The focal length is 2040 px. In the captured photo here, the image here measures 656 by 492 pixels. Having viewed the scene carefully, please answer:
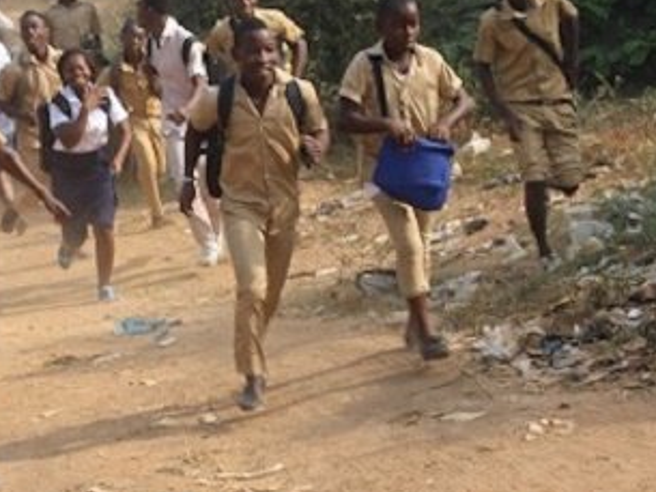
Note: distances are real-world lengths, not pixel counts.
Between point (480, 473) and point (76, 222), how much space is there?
5.13 m

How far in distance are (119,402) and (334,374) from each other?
3.55 ft

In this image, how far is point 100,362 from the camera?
11.0 m

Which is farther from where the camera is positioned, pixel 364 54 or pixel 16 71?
pixel 16 71

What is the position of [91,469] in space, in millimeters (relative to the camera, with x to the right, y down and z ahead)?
(-1035, 980, 8882)

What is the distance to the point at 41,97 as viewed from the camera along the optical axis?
13.8 meters

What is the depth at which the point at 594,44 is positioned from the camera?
1647cm

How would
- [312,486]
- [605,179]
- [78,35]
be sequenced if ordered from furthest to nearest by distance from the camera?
[78,35] > [605,179] > [312,486]

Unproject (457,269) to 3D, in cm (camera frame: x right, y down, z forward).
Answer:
(74, 14, 1173)

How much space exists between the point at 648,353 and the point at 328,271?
3.91m

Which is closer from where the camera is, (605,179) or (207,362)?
(207,362)

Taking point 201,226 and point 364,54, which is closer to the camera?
point 364,54

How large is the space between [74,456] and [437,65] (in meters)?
2.48

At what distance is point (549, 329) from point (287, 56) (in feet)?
13.1

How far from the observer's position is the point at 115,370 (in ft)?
35.3

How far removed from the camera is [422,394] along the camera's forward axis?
9.34m

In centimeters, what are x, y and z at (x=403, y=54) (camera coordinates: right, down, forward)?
(35, -88, 948)

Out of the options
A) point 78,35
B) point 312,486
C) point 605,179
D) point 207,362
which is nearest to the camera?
point 312,486

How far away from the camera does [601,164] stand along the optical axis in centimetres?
1342

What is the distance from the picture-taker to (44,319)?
40.7 feet

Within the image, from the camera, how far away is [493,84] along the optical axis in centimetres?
1071

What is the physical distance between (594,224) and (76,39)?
18.8 feet

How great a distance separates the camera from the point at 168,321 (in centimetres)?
1186
